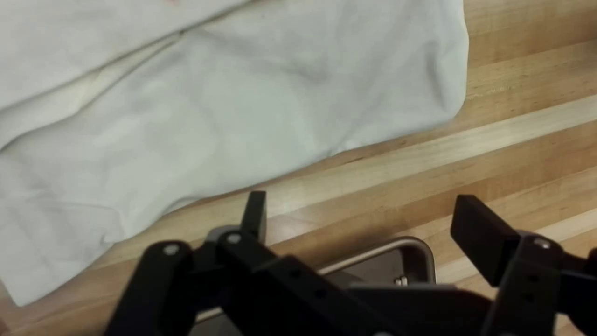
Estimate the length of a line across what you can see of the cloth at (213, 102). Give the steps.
Physical size ≈ 10.8 cm
Opposite edges: (183, 31), (250, 185)
Size in pixels = √((250 − 183)² + (185 − 31)²) = 168 px
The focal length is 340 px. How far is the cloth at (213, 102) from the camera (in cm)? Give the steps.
Distance = focal length × physical size / size in pixels = 340 × 10.8 / 168 = 21.9 cm
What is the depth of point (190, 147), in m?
0.231
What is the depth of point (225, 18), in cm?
21.3
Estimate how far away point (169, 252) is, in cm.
10.2
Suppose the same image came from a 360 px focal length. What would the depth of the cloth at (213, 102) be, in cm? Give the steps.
Distance = focal length × physical size / size in pixels = 360 × 10.8 / 168 = 23.1 cm
